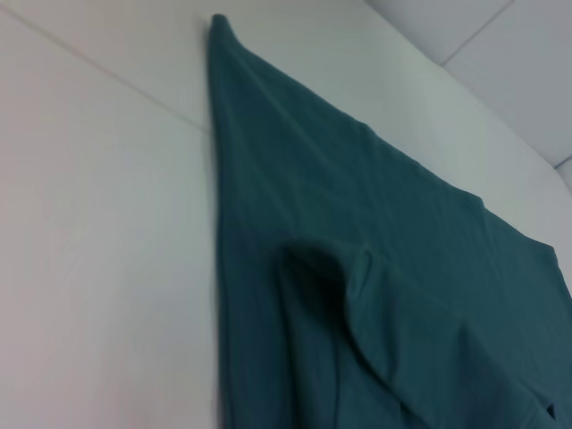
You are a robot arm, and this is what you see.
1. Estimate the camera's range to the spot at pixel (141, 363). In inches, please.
8.6 in
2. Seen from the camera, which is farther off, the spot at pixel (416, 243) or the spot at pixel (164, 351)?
the spot at pixel (416, 243)
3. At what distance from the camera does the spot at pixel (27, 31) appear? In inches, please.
11.4 in
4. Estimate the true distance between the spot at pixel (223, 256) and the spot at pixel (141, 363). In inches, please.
3.1 in
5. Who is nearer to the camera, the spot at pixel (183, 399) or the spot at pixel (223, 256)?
the spot at pixel (183, 399)
